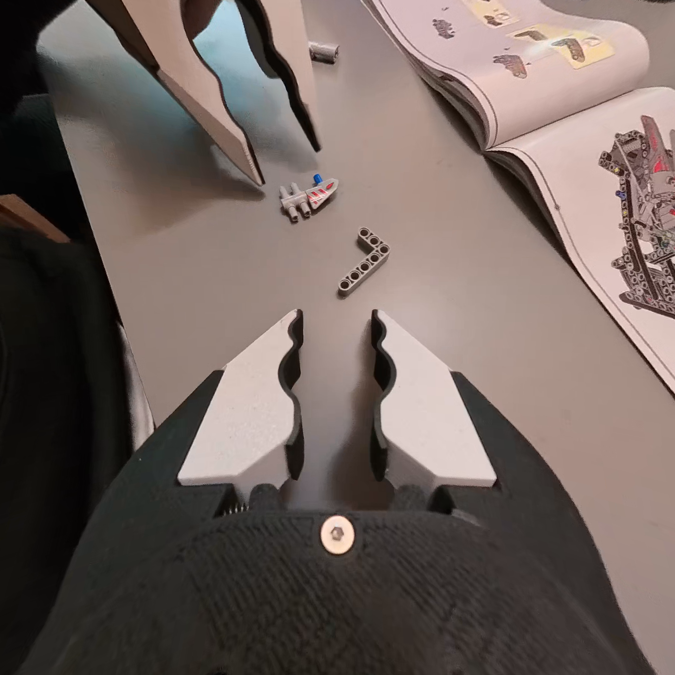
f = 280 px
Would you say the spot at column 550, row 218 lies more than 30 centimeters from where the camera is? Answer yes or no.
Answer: No.
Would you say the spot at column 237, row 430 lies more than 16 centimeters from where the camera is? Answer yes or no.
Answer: No.
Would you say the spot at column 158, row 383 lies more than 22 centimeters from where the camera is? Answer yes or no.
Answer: No.
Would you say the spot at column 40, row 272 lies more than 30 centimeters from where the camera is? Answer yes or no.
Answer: No.
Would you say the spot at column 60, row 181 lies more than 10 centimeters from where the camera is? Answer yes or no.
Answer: Yes.
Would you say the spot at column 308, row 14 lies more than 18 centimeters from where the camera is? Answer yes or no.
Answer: Yes.
